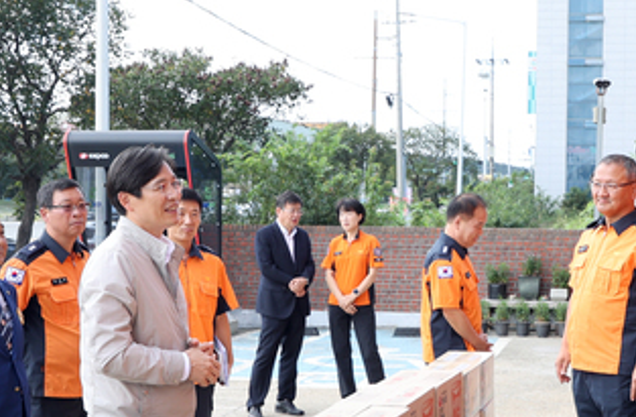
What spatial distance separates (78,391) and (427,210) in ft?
50.6

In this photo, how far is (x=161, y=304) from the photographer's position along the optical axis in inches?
147

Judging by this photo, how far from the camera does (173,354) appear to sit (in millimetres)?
3628

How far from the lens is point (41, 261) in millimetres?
4805

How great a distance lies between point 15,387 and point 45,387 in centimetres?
62

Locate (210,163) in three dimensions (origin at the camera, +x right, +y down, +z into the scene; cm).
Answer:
(-162, -67, 1597)

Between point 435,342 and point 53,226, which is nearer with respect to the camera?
point 53,226

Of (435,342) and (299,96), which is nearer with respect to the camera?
(435,342)

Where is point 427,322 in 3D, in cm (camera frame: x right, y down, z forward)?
(69, 72, 627)

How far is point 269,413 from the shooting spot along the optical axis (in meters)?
8.74

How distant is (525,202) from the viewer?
18.9 m

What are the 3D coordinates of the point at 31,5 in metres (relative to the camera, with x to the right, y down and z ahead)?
(-6.20, -4.41, 23.55)

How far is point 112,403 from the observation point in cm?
367

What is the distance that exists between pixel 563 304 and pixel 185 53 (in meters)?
17.4

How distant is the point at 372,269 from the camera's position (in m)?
8.78

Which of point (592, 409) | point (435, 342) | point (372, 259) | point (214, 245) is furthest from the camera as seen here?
point (214, 245)

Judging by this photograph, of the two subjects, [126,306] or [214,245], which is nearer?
[126,306]

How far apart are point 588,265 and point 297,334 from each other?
447 cm

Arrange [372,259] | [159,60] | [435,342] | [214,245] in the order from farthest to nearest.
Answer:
[159,60], [214,245], [372,259], [435,342]

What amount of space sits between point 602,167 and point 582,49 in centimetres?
4952

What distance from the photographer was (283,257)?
341 inches

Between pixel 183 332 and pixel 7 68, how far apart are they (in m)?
21.2

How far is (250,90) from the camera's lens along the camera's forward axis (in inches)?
1174
